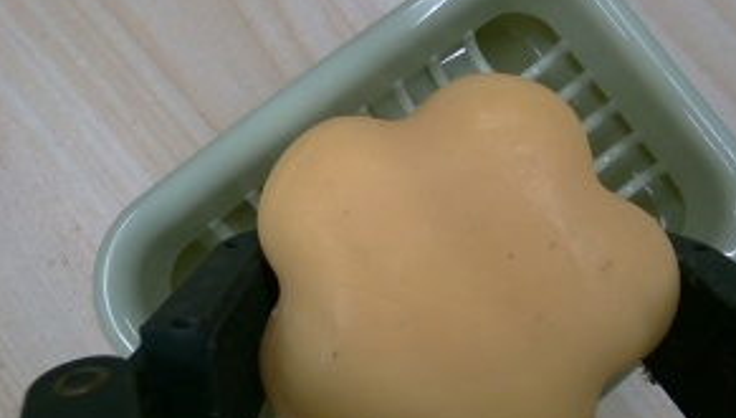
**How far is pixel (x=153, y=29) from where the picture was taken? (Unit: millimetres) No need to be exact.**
roughly 146 millimetres

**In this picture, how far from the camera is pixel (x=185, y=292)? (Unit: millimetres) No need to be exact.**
roughly 75 millimetres

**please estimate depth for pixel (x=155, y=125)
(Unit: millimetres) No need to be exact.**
roughly 143 millimetres

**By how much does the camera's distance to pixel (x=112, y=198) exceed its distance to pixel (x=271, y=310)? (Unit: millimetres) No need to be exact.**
roughly 55 millimetres

